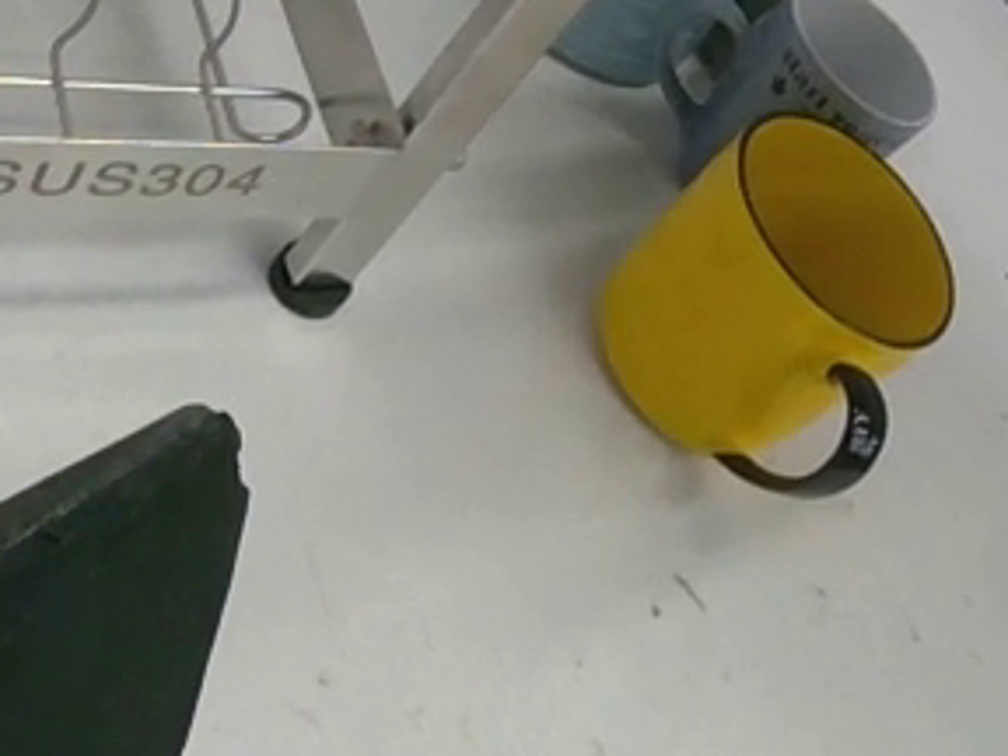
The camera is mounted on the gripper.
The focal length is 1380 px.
[request] Suppose the yellow mug moved straight down the image without any sideways drift. Would it end up in the left half of the frame?
1. no
2. yes
[reply] 1
[request] A crop window starts centred on the image; to move it farther from the yellow mug, should it slide left or right?
1. right
2. left
[reply] 2
